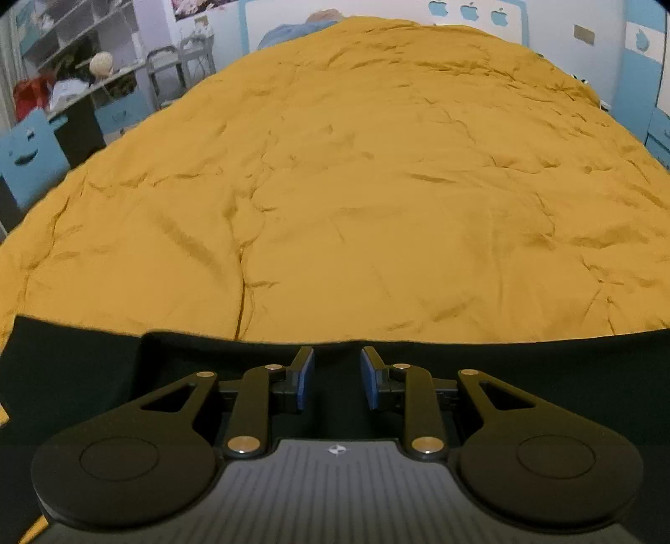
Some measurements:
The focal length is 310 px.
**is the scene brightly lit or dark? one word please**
bright

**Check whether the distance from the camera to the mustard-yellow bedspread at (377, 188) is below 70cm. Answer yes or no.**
yes

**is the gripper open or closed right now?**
it's open

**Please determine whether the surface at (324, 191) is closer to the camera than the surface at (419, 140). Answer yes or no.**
yes

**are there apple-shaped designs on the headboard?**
yes, there are blue apple shapes on it.

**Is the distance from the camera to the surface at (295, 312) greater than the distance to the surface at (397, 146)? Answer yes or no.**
no

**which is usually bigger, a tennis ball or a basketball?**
a basketball is bigger than a tennis ball.

